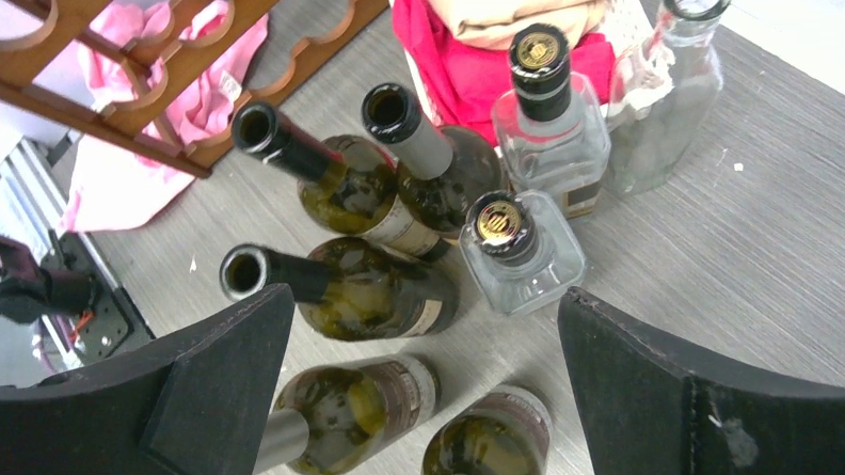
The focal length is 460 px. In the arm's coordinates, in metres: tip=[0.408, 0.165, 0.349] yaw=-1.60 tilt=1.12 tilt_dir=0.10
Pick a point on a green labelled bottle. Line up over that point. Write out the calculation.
Green labelled bottle: at (488, 450)
Spot straight below the gripper: (511, 330)
Gap right in the image ≈ 0.000 m
Gap up in the image ≈ -0.074 m
Image right, in the arm's axes = (cos(yaw), sin(yaw)) = (cos(-1.60), sin(-1.60)) = (-0.029, -1.000)
Image up, in the arm's axes = (-sin(yaw), cos(yaw)) = (1.000, -0.029)
Move = gap right · image right + gap up · image up = 0.000 · (-0.029, -1.000) + (-0.074) · (1.000, -0.029) = (-0.074, 0.002) m
New position = tip + move = (0.408, 0.165) + (-0.074, 0.002) = (0.334, 0.167) m
Length of the move = √((-0.074)² + 0.002²) = 0.074 m
Already lined up (within 0.02 m)? 0.074 ≥ 0.02, so no
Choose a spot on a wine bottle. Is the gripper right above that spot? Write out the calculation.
Wine bottle: at (371, 296)
Spot straight below the gripper: (511, 330)
Gap right in the image ≈ -0.075 m
Gap up in the image ≈ 0.017 m
Image right, in the arm's axes = (cos(yaw), sin(yaw)) = (cos(-1.60), sin(-1.60)) = (-0.029, -1.000)
Image up, in the arm's axes = (-sin(yaw), cos(yaw)) = (1.000, -0.029)
Move = gap right · image right + gap up · image up = -0.075 · (-0.029, -1.000) + 0.017 · (1.000, -0.029) = (0.019, 0.075) m
New position = tip + move = (0.408, 0.165) + (0.019, 0.075) = (0.427, 0.240) m
Length of the move = √(0.019² + 0.075²) = 0.077 m
Lined up (within 0.02 m)? 0.077 ≥ 0.02, so no
